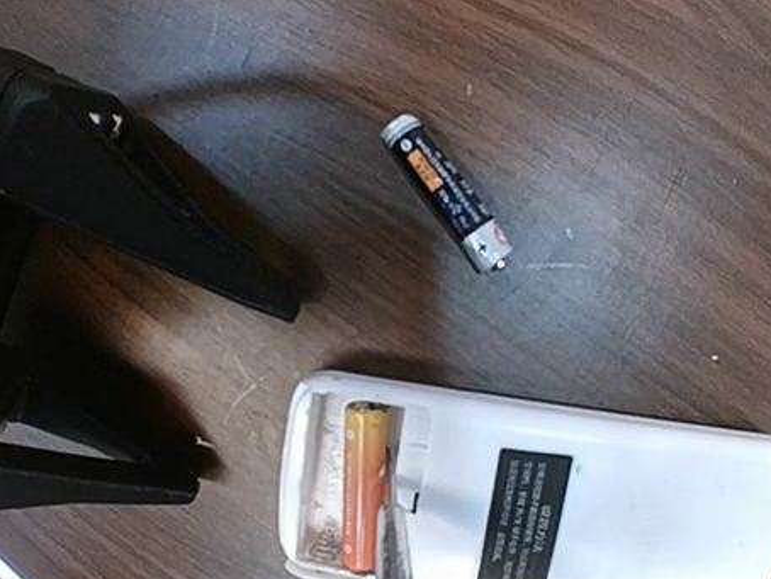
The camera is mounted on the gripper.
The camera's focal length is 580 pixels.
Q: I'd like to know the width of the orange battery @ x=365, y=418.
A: 1.0 centimeters
